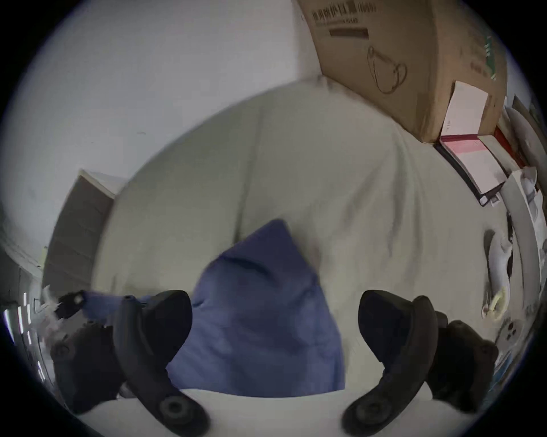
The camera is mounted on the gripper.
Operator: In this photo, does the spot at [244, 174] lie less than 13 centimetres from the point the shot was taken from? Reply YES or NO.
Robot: NO.
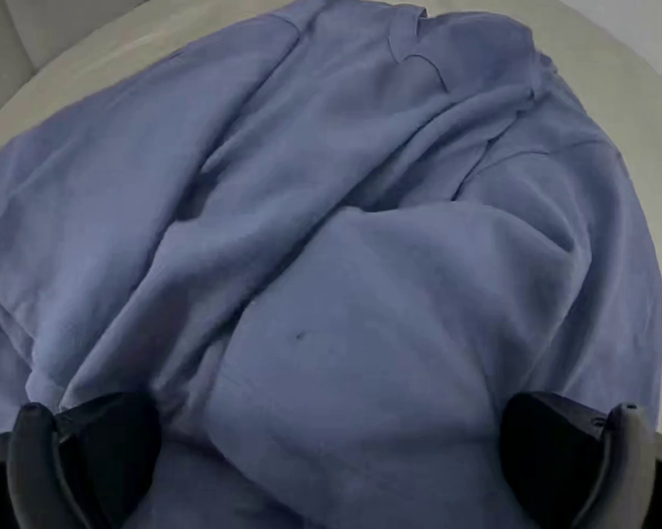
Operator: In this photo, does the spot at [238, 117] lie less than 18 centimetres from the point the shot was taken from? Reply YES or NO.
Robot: YES.
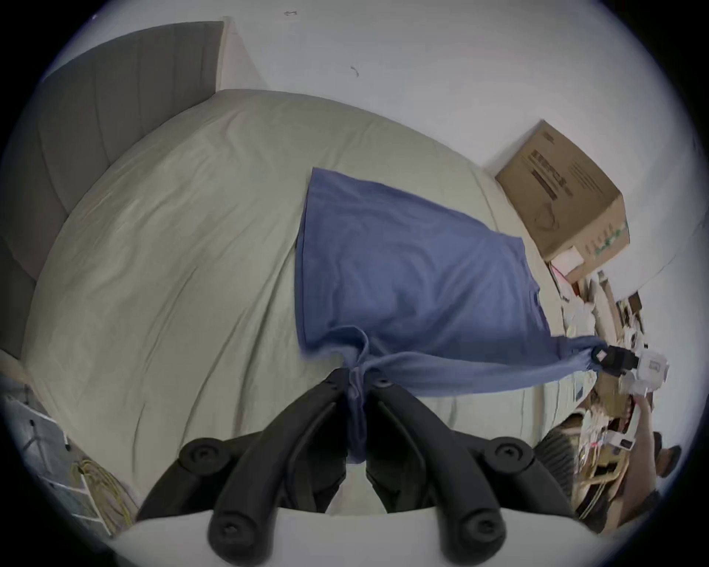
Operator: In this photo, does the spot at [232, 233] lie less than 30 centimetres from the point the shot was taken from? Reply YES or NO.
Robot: YES.
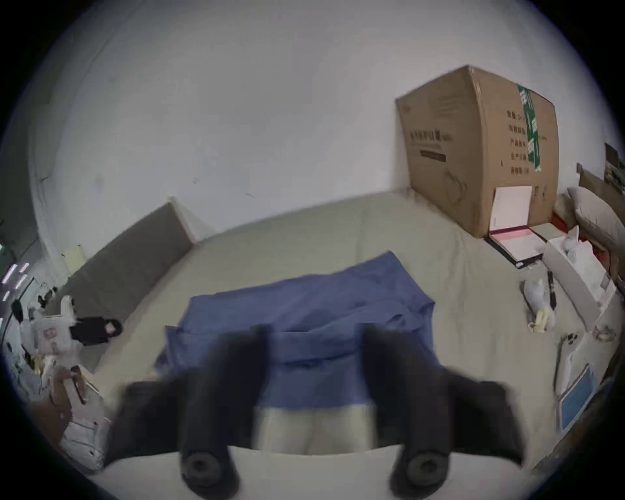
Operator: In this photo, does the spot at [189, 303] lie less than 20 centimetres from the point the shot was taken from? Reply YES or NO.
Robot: NO.
